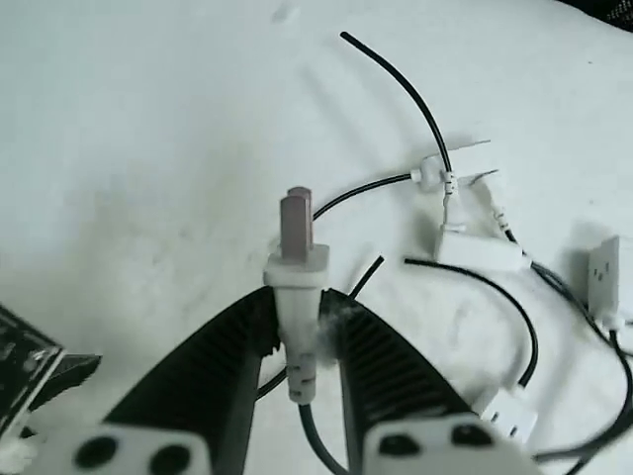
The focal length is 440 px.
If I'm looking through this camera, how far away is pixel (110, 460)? 7 cm
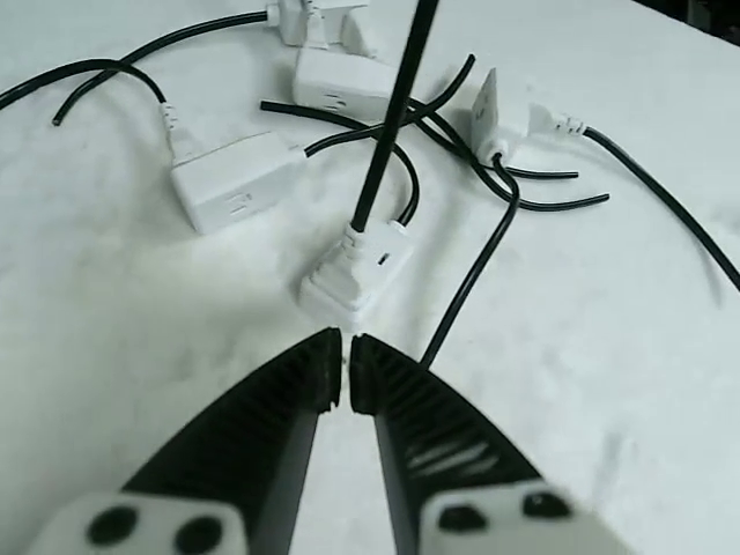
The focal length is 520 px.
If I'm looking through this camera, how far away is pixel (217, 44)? 29 cm
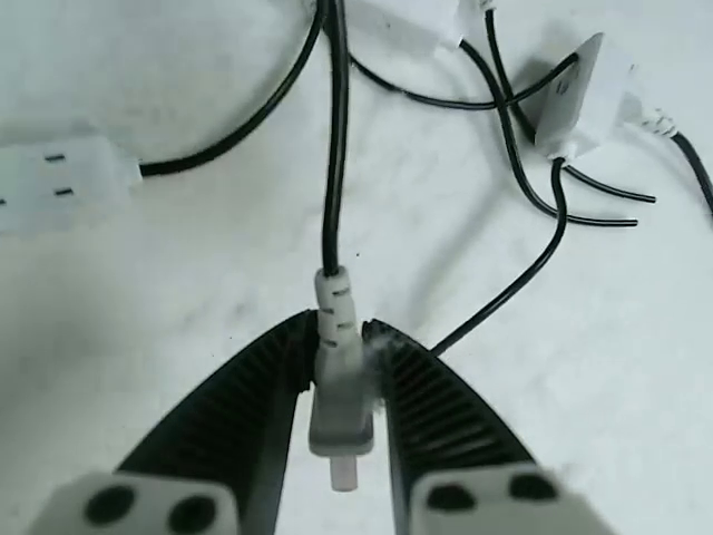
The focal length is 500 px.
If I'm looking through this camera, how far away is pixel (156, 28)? 20 cm
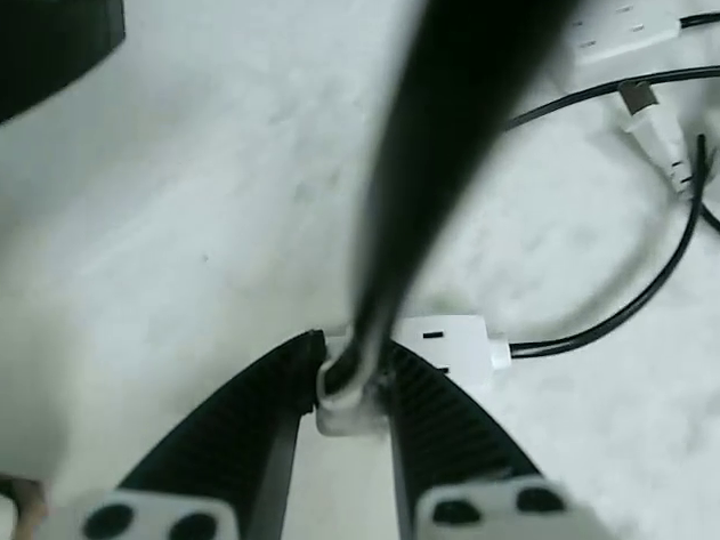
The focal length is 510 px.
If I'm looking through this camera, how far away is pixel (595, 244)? 20 cm
